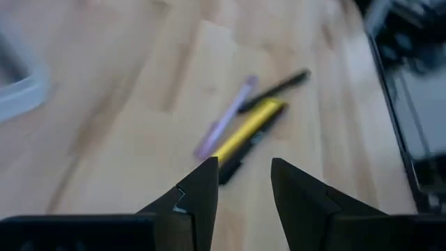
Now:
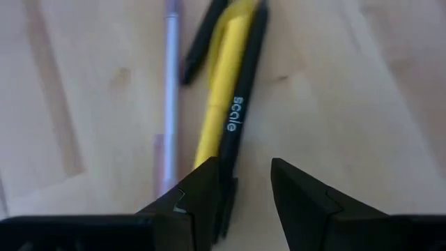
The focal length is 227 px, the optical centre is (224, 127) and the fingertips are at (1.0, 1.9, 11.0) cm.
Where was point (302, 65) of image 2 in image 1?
[289, 137]
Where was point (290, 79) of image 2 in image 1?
[282, 140]
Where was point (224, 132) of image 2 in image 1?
[248, 139]
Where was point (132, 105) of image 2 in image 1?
[209, 104]
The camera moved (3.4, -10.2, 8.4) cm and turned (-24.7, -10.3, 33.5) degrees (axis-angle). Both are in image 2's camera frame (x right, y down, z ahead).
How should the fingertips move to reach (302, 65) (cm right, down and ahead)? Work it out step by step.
Same point in image 1: (289, 137)
Lens distortion: small
Corrected for the turn = (289, 137) rotated by (24.7, 10.3, -33.5) degrees = (307, -24)
Disparity in y = -24 - 65 = -89 px
Pixels from centre = -24 - 127 = -151 px
Depth = (focal length × move down - pixels from centre × move ahead) / disparity = (227 × (-10.2) - (-151) × 8.4) / (-89) = (-2315.4 - (-1268.4)) / (-89) = -1047 / (-89) = 11.8 cm
Right of the camera = (x - centre x) × depth / focal length = (302 - 224) × 11.8 / 227 = 4.1 cm
Down from the camera = (y - centre y) × depth / focal length = (65 - 127) × 11.8 / 227 = -3.2 cm
From the fingertips = (right, down, depth) - fingertips = (4.1, -3.2, 11.8) - (1.0, 1.9, 11.0) = (3.1, -5.1, 0.8) cm
If I closed now, would that point be between the fingertips? no
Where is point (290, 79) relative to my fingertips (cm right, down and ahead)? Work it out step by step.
Same point in image 1: (282, 140)
Lens distortion: small
Corrected for the turn = (282, 140) rotated by (24.7, 10.3, -33.5) degrees = (301, -15)
Disparity in y = -15 - 79 = -94 px
Pixels from centre = -15 - 127 = -142 px
Depth = (focal length × move down - pixels from centre × move ahead) / disparity = (227 × (-10.2) - (-142) × 8.4) / (-94) = (-2315.4 - (-1192.8)) / (-94) = -1122.6 / (-94) = 11.9 cm
Right of the camera = (x - centre x) × depth / focal length = (290 - 224) × 11.9 / 227 = 3.5 cm
Down from the camera = (y - centre y) × depth / focal length = (79 - 127) × 11.9 / 227 = -2.5 cm
From the fingertips = (right, down, depth) - fingertips = (3.5, -2.5, 11.9) - (1.0, 1.9, 11.0) = (2.5, -4.4, 0.9) cm
If I closed now, would that point be between the fingertips? no
